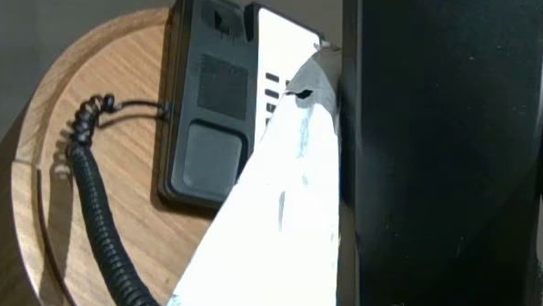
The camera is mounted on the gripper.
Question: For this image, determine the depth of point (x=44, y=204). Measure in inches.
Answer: 17.2 in

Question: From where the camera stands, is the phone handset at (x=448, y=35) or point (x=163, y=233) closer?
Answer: The phone handset at (x=448, y=35)

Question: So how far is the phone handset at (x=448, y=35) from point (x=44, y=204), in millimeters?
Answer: 379 mm

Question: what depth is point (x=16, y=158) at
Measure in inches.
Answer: 17.4 in

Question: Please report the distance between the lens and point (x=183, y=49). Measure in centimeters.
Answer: 52.5 cm

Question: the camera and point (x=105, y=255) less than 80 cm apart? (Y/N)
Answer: Y

